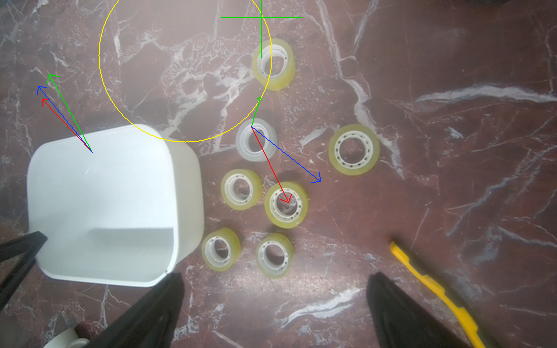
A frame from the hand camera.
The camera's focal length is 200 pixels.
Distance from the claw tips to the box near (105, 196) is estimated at 34.6 centimeters.
